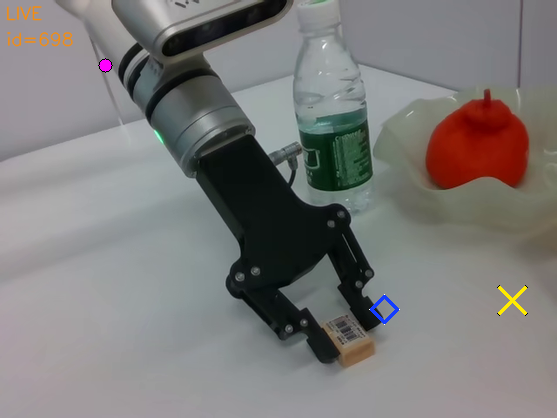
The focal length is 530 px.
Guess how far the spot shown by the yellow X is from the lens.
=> 34.1 cm
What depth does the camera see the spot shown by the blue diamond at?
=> 35.3 cm
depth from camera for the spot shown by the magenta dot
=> 77.4 cm
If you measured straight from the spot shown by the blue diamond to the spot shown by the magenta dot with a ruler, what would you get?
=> 60.2 cm
